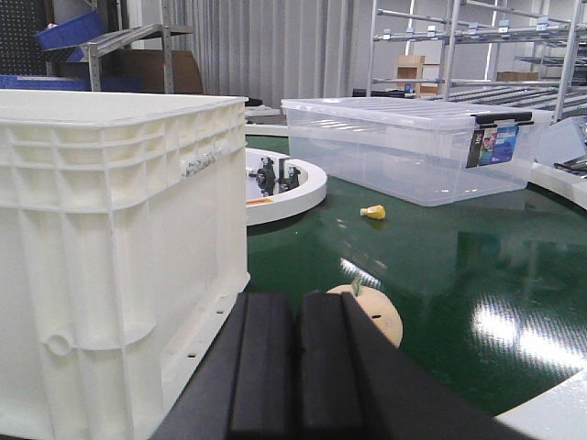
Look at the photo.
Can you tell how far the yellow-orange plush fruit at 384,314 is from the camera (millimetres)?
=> 380 mm
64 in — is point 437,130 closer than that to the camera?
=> Yes
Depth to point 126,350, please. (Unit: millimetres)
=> 288 mm
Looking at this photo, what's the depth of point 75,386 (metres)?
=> 0.300 m
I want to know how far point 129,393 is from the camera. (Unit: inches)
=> 11.6 in
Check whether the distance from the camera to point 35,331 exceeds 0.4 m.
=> No
